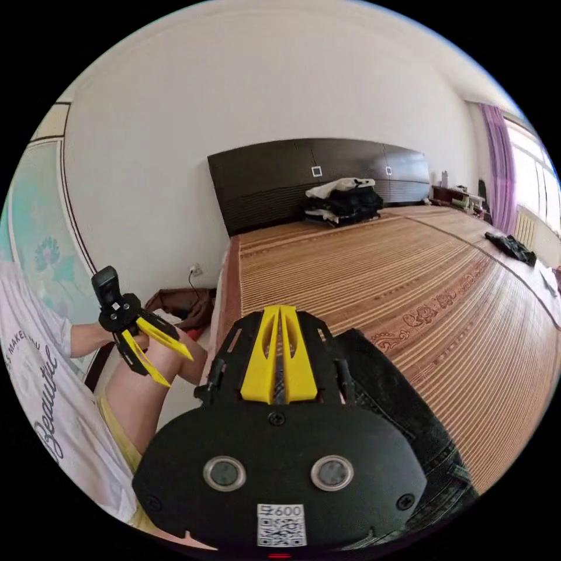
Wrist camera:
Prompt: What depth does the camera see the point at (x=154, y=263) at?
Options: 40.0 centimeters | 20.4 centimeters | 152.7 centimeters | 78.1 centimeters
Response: 152.7 centimeters

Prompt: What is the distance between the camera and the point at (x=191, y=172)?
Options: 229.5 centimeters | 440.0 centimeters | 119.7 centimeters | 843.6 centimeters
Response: 119.7 centimeters

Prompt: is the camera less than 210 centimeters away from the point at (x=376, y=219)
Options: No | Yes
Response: Yes

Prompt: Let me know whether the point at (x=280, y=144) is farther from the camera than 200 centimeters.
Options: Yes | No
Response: No

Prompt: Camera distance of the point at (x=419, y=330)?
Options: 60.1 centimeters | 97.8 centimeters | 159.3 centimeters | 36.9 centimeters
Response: 36.9 centimeters

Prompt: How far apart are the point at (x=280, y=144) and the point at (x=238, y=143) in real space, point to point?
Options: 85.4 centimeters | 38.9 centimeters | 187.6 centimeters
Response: 38.9 centimeters

